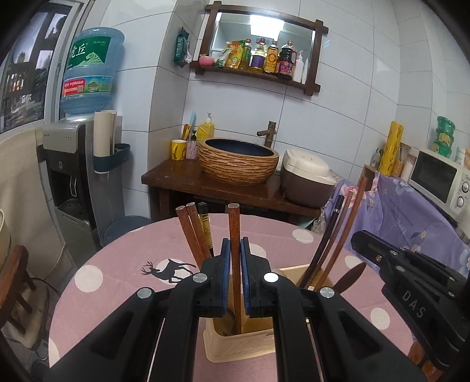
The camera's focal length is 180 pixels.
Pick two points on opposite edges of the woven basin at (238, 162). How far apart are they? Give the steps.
Physical size ≈ 33.9 cm
Edges: (197, 154), (274, 170)
Apparent size = √((274 − 197)² + (170 − 154)²) = 79 px
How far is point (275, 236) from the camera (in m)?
0.493
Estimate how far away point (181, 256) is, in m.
0.370
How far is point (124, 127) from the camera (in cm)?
67.2
